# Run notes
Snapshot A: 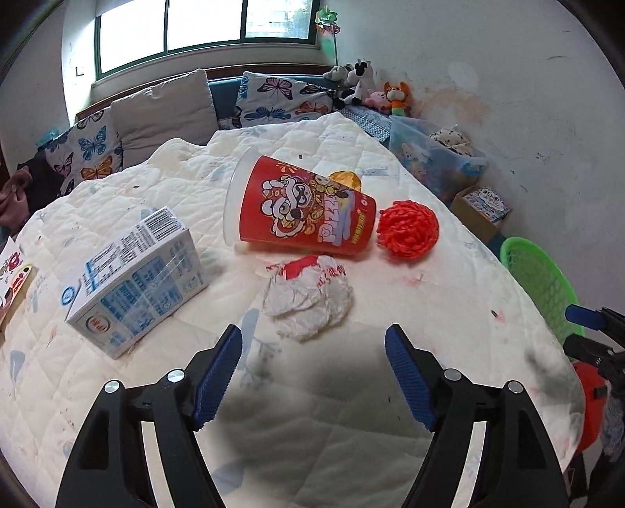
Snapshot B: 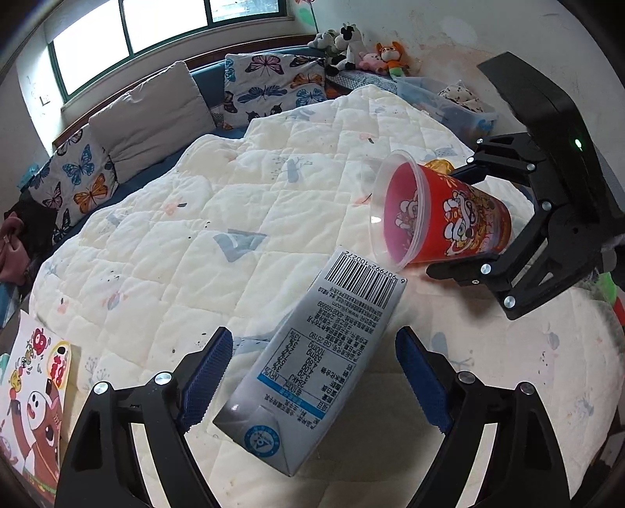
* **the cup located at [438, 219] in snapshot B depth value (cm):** 13.3
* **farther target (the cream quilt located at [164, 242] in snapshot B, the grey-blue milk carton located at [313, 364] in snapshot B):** cream quilt
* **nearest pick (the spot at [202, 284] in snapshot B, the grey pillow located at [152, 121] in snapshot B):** spot at [202, 284] in snapshot B
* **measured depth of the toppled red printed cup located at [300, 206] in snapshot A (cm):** 17.3
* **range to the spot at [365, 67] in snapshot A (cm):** 108.4
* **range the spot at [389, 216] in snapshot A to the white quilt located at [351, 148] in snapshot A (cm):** 24.0
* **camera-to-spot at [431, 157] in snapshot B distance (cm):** 28.2
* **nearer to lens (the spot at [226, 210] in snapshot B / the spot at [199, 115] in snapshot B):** spot at [226, 210] in snapshot B
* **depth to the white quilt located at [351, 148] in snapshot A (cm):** 38.5
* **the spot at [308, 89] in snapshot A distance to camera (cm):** 118.1
